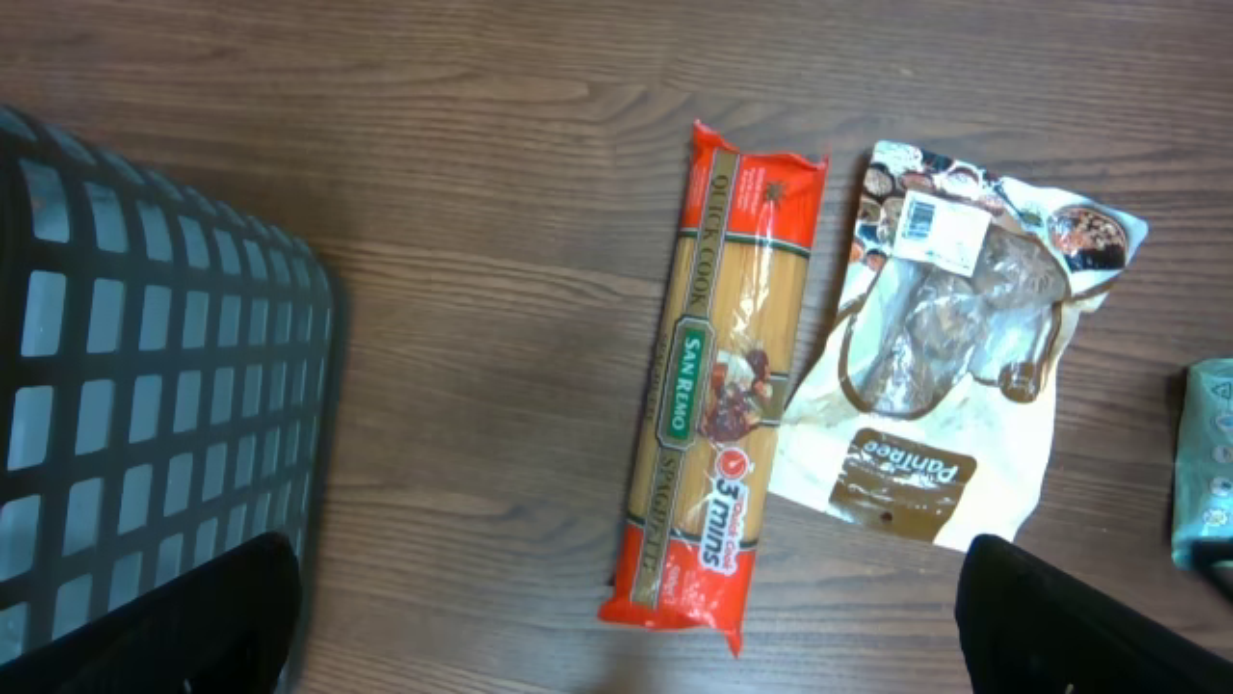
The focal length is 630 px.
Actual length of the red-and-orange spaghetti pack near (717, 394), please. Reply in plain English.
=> 28.7 centimeters.
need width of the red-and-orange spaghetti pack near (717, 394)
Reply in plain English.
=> Something like 8.1 centimeters.
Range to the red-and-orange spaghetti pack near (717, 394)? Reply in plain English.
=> 36.9 centimeters from the camera.
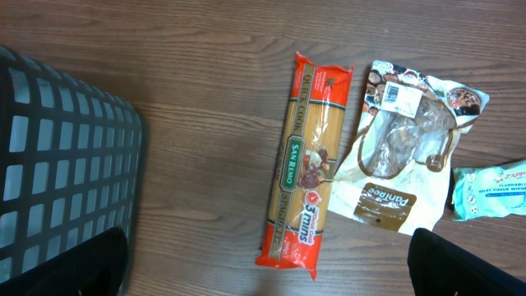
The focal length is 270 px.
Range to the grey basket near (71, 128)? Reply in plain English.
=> 24.3 centimeters from the camera.
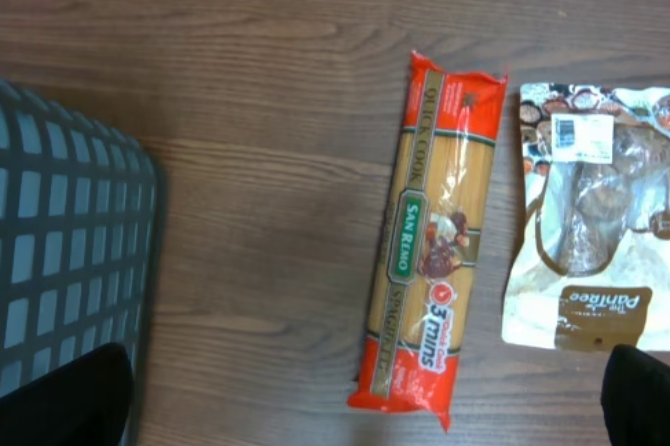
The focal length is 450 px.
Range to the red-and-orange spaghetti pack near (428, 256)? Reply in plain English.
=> 37.0 centimeters from the camera.
